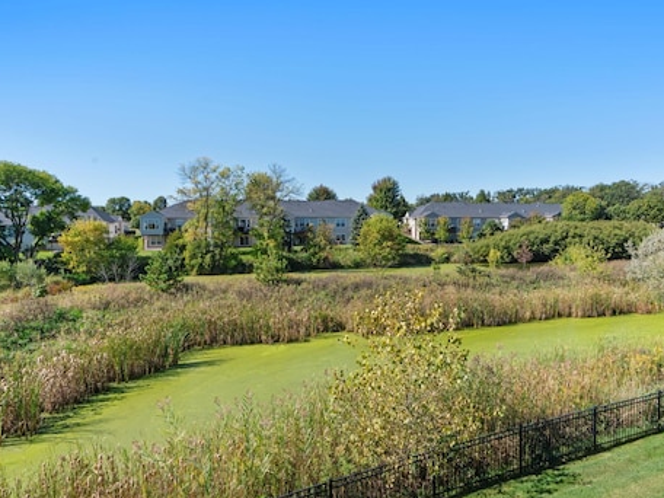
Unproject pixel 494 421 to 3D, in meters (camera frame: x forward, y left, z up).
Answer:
(8.87, -2.71, -2.87)

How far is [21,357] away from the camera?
1278 centimetres

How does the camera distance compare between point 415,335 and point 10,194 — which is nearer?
point 415,335

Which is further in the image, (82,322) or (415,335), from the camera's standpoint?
(82,322)

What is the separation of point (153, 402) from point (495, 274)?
20.8m

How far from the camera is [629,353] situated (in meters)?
12.5

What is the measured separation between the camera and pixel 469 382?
8.92 meters

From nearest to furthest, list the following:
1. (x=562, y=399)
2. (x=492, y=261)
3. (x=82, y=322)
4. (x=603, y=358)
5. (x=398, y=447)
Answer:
(x=398, y=447) < (x=562, y=399) < (x=603, y=358) < (x=82, y=322) < (x=492, y=261)

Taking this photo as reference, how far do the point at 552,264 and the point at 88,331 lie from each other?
103 feet

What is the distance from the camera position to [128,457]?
7643 millimetres

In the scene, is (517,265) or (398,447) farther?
(517,265)

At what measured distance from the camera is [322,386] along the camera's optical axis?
34.5 feet

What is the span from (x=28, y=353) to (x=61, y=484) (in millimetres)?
8149

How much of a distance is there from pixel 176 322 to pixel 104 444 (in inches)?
308

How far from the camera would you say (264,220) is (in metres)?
50.0

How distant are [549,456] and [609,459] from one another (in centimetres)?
99

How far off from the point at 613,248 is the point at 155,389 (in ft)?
130

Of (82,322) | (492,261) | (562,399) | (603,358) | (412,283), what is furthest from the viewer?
(492,261)

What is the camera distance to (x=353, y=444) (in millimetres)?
7380

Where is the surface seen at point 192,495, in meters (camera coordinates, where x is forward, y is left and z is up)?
(6.61, 1.61, -2.90)

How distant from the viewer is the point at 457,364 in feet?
24.9

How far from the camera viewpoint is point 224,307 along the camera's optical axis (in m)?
19.1

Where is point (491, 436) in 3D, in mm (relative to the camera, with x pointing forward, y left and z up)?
(7664, -2297, -2691)
